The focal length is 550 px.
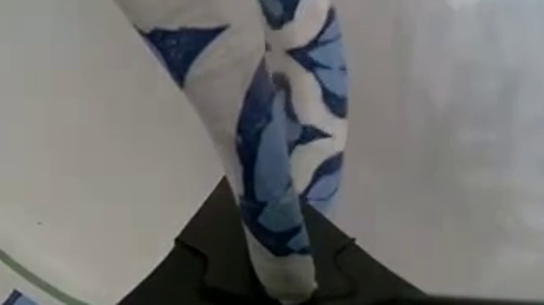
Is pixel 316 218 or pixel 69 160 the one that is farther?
pixel 69 160

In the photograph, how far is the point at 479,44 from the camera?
14.4cm

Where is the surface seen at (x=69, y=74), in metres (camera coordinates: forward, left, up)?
(0.154, 0.060, 0.023)

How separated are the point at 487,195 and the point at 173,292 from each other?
0.113 metres

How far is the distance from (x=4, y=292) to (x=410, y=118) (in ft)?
0.407

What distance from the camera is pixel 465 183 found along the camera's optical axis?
15.3cm

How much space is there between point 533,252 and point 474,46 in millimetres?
56

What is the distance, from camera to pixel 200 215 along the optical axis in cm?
8.4

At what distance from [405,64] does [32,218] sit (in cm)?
11.6

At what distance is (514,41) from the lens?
143 millimetres

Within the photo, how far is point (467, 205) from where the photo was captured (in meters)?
0.154

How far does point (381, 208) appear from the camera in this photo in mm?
158

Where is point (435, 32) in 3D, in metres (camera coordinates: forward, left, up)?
(0.145, -0.041, 0.031)

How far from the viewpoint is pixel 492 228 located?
155mm

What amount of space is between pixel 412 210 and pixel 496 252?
0.077 ft

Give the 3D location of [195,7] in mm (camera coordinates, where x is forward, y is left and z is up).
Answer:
(60, 9, 16)

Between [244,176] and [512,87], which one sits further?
[512,87]

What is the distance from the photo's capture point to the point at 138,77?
15.5 centimetres

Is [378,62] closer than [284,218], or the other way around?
[284,218]

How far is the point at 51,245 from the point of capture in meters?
0.157

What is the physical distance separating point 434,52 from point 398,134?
23 millimetres
